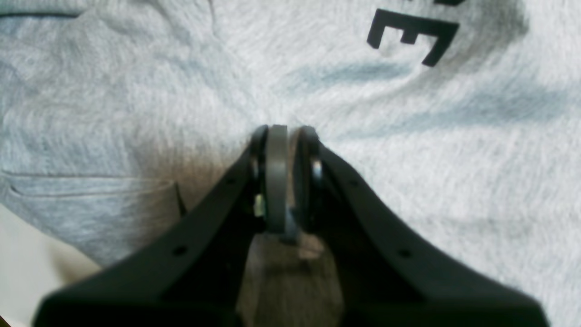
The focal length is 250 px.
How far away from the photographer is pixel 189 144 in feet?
0.374

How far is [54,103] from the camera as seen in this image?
0.399 ft

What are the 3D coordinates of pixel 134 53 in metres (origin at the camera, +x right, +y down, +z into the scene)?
(-0.077, -0.054, 0.122)

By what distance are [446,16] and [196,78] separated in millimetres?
115

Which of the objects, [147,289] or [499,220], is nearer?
[147,289]

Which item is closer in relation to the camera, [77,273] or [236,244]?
[236,244]

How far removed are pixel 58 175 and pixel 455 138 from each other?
0.198 meters

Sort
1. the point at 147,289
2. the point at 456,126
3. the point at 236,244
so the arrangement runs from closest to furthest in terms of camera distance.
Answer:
the point at 147,289 → the point at 236,244 → the point at 456,126

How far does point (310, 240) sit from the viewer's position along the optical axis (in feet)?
0.329

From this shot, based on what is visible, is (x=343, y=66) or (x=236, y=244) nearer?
(x=236, y=244)

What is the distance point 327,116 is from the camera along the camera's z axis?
0.113m

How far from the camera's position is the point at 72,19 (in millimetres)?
128

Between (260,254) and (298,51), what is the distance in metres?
0.091

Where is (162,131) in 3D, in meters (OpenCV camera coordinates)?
(-0.065, -0.016, 0.126)

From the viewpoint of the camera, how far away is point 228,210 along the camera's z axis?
0.070 meters

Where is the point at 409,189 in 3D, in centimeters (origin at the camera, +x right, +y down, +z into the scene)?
(5.2, 1.1, 10.9)

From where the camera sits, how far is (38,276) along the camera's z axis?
4.88 inches

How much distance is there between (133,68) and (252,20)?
0.063 m

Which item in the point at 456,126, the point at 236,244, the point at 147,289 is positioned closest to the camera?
the point at 147,289

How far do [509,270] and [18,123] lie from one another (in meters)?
0.227

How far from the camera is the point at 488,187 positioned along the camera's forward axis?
4.16 inches

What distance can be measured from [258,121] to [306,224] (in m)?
0.051

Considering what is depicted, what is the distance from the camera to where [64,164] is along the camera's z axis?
0.428 feet
